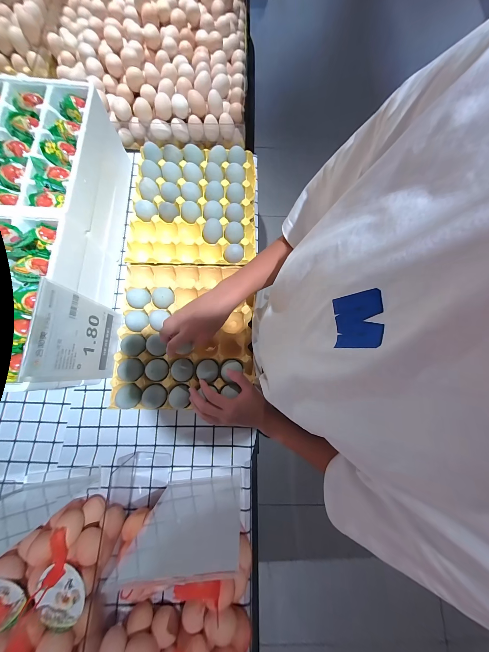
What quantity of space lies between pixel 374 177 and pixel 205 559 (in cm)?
73.2

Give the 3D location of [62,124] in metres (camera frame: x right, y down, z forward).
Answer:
(-0.350, -0.387, 0.421)

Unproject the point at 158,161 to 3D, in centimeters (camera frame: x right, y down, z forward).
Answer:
(-19.9, -38.2, 50.8)

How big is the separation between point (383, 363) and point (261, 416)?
0.905ft

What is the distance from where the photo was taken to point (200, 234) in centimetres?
49.7

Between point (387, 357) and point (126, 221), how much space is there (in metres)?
0.670

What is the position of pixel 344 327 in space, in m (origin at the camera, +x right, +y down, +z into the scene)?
(0.098, 0.001, 0.215)

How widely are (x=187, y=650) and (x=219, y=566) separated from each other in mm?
135

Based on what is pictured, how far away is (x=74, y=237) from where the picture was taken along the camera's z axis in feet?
1.322

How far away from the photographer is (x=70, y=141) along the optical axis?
432 millimetres

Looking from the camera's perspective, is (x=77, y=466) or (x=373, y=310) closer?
(x=373, y=310)

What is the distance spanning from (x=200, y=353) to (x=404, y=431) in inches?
13.34

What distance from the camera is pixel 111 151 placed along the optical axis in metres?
0.524

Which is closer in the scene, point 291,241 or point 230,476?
point 291,241

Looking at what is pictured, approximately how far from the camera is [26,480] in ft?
1.459

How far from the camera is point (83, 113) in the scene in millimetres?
425

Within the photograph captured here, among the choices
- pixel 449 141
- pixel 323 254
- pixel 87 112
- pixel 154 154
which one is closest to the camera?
pixel 449 141

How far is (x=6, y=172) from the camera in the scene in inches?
15.84

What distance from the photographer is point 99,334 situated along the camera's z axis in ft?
1.450

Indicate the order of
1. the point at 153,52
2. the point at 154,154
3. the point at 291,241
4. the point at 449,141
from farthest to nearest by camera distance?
the point at 153,52 > the point at 154,154 > the point at 291,241 > the point at 449,141

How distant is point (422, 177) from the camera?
0.528 feet

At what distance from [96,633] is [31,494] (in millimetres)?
264

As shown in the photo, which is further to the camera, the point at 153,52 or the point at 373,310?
the point at 153,52
